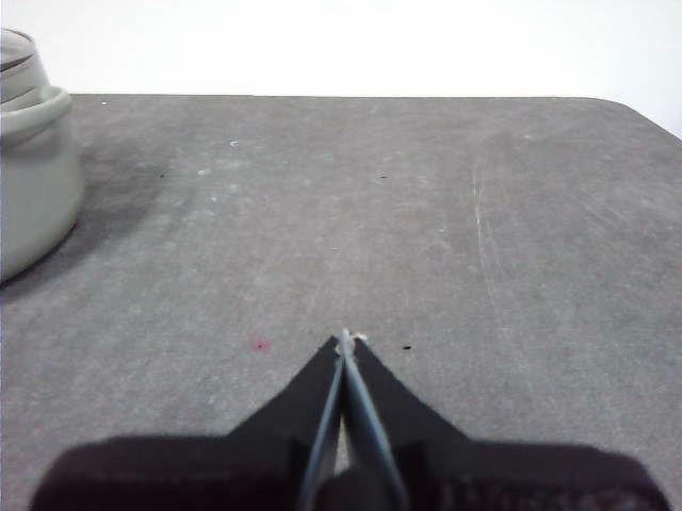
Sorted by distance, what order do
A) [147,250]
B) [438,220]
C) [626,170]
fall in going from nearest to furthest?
[147,250] < [438,220] < [626,170]

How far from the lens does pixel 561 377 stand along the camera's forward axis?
273mm

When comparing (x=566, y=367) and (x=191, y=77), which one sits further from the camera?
(x=191, y=77)

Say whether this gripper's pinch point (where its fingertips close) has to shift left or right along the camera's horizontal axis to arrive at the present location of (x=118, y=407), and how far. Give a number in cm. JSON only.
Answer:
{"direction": "left", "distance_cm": 12.1}

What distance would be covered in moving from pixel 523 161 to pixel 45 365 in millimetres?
470

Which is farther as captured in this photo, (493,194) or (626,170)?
(626,170)

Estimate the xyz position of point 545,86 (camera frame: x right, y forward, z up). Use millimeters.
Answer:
(287, 710, 246)

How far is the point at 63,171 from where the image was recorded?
34.6cm

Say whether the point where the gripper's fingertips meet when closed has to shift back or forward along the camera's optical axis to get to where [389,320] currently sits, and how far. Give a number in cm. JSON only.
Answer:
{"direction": "forward", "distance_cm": 17.6}

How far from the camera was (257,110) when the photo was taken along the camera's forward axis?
2.167 ft

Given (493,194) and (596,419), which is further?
(493,194)

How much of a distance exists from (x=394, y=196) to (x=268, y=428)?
38.7 centimetres

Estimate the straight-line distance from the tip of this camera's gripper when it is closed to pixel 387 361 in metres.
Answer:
0.154

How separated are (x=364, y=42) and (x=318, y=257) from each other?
1.413 feet

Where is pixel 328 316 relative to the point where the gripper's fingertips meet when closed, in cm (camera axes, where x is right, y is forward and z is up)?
(-1.4, 17.9, -1.5)

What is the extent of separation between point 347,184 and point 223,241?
145mm

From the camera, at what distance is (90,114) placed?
63.2cm

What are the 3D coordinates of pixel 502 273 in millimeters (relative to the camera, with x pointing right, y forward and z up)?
(113, 354, -14)

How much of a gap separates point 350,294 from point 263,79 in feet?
1.585

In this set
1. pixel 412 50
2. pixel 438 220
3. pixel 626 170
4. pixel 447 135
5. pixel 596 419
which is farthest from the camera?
pixel 412 50

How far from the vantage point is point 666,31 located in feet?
2.176

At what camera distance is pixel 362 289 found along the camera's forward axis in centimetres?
33.7

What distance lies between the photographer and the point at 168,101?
0.686 m

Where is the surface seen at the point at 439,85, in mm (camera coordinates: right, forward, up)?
(132, 710, 248)

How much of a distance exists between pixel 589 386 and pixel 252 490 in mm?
263

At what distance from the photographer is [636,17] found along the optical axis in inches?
25.77

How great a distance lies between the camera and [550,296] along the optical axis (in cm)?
33.2
